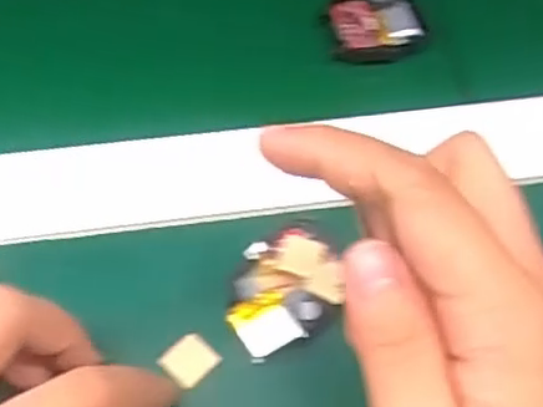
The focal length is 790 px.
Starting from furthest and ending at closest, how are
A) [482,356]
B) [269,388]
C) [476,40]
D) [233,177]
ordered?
[476,40] → [233,177] → [269,388] → [482,356]

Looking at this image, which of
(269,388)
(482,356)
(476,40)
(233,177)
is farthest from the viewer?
(476,40)

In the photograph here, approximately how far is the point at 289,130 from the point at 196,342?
115 millimetres

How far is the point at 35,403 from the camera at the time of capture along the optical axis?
0.225 meters

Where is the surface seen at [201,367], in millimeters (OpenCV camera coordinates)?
(-25, 59, 285)

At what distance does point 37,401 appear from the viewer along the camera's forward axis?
0.740ft

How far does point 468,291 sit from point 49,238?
7.32 inches

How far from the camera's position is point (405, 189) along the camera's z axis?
18.6 cm

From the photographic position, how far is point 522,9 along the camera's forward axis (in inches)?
30.07

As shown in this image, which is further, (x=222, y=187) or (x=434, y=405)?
(x=222, y=187)

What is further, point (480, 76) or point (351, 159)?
point (480, 76)

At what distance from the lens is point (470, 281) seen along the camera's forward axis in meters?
0.183

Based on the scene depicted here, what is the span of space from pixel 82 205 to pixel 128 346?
2.41 inches

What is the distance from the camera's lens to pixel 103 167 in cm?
32.0

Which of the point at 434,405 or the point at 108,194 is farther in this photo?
the point at 108,194

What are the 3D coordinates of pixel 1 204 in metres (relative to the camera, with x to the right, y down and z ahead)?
(-0.105, 0.001, 0.313)

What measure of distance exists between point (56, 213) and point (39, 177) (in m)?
0.016

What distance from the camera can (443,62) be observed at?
79.8 cm

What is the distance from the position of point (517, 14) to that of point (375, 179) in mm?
644

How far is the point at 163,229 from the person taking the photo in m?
0.315

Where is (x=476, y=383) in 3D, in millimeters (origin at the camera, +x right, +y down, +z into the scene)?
(48, 42, 181)

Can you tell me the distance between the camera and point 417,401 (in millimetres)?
183

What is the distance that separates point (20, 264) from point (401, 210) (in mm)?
175
